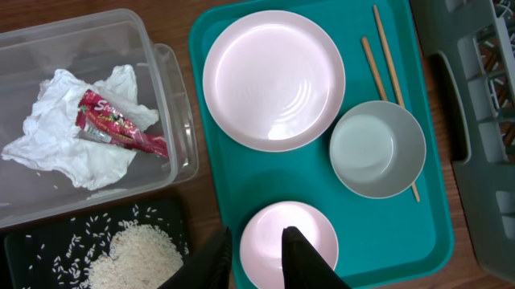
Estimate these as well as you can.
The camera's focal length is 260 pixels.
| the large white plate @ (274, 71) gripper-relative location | right: 1 inch; up: 0 inches; forward: 12 inches |
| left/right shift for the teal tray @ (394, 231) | right: 8 inches |
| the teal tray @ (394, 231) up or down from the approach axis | down |
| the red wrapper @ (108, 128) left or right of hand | left |
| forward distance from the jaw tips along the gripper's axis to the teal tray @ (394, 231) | 8 inches |
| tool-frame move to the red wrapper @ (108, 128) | left: 7 inches; down: 2 inches; forward: 8 inches |
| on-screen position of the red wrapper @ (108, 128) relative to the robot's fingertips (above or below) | above |
